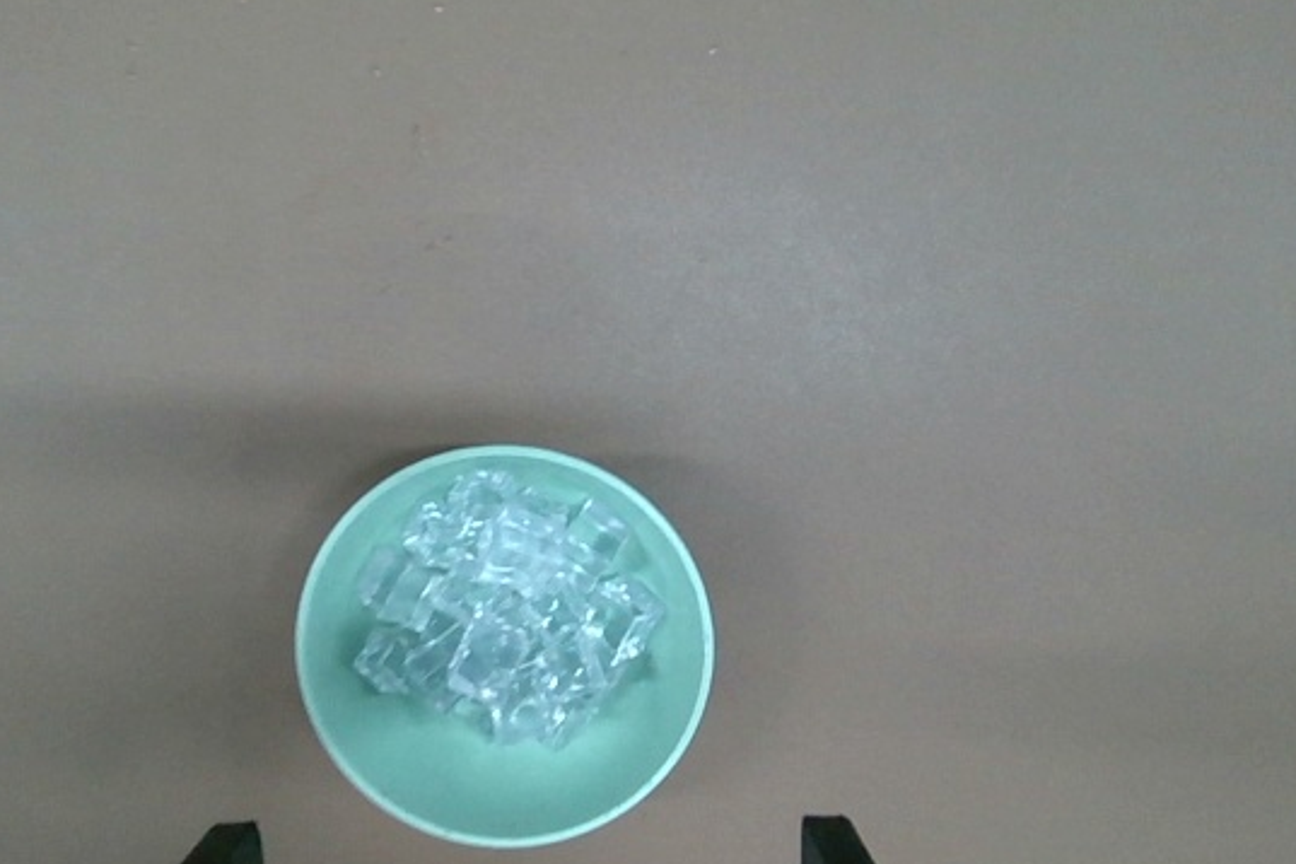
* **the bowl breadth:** 0.142 meters
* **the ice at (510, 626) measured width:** 0.099 meters
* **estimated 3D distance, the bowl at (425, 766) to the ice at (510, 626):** 0.056 meters
